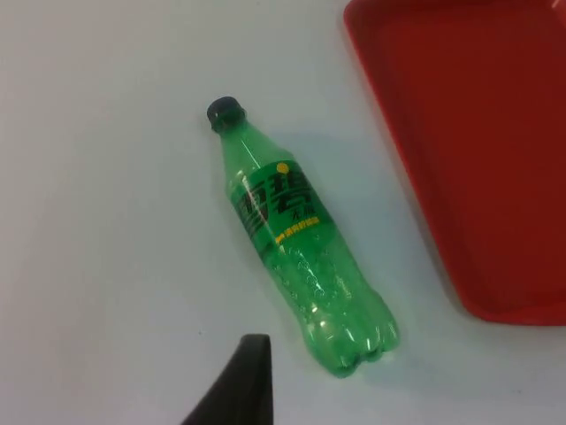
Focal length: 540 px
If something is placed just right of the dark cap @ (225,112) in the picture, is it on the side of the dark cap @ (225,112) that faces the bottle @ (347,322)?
Yes
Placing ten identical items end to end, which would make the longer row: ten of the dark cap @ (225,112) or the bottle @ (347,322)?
The bottle
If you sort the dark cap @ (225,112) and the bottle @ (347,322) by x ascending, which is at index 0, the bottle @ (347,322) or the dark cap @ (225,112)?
The dark cap
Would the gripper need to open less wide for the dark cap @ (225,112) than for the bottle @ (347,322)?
Yes
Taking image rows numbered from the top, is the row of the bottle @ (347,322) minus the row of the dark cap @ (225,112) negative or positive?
Positive
